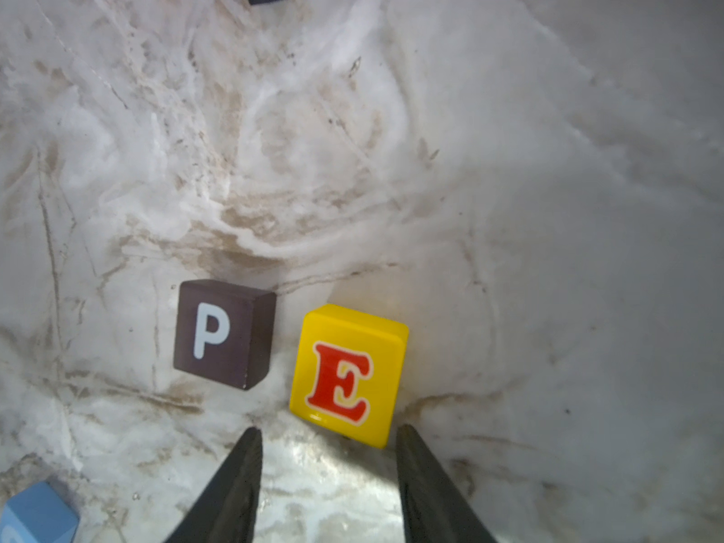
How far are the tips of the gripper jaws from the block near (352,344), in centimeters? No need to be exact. 4 centimeters.
